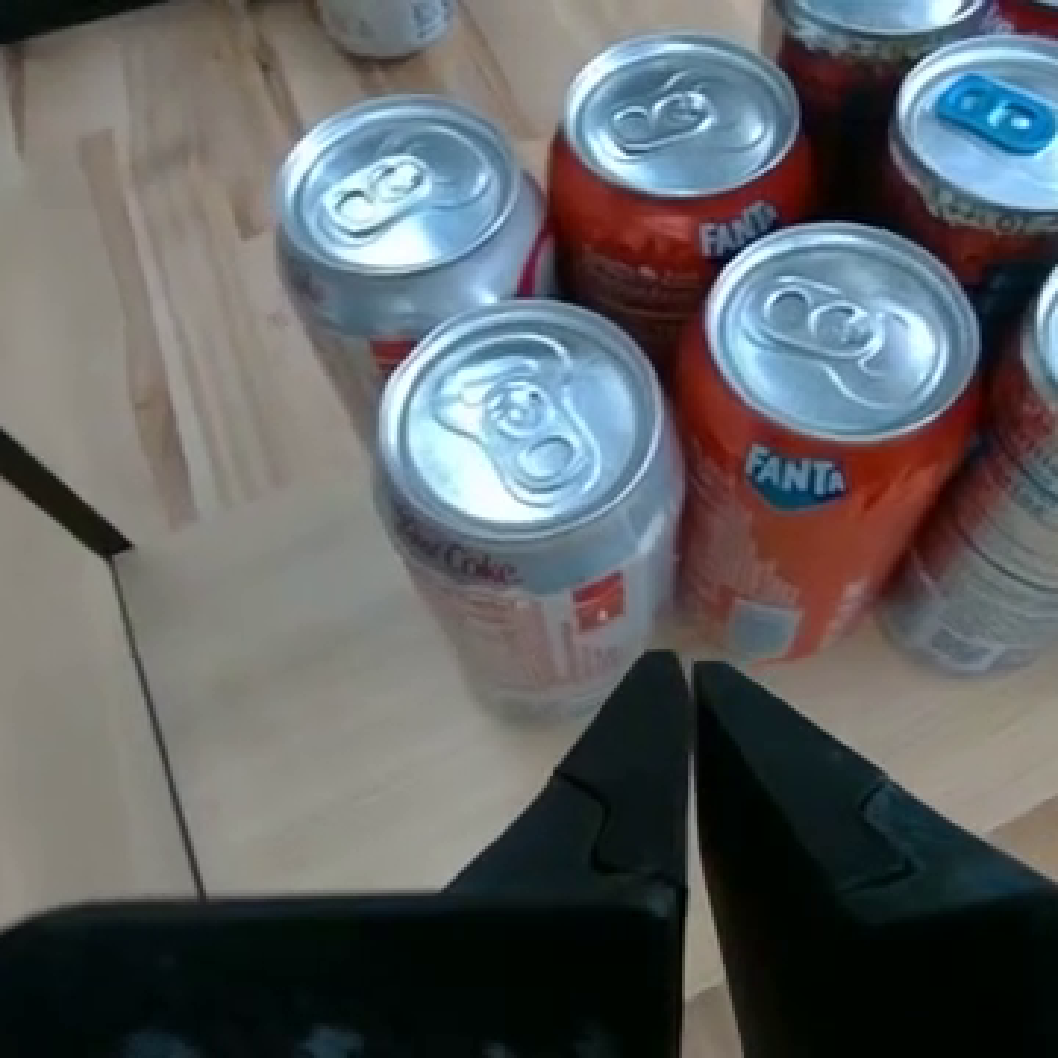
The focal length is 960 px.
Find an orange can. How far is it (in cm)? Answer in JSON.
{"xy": [830, 339], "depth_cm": 19.1}
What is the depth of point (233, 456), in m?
0.376
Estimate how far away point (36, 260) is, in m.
0.423
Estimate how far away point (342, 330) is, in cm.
21.1
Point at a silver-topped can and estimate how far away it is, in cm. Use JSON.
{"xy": [530, 474], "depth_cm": 17.6}
